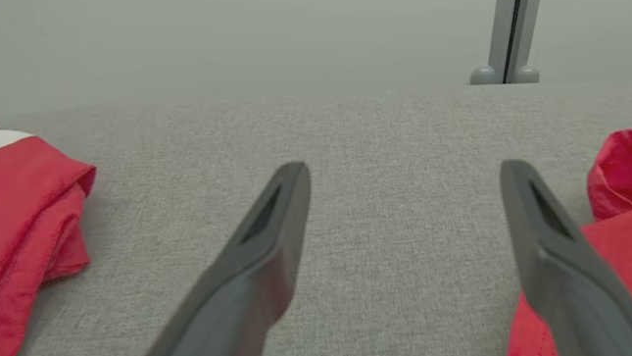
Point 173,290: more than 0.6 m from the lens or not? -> no
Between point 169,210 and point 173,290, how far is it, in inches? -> Just about 2.5 in.
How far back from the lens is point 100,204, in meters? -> 0.309 m from the camera.
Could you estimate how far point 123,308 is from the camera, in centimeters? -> Point 123,308 sits about 24.2 cm away.
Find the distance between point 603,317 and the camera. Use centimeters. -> Around 6.3 cm.
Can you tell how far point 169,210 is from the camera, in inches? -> 11.6 in or so.
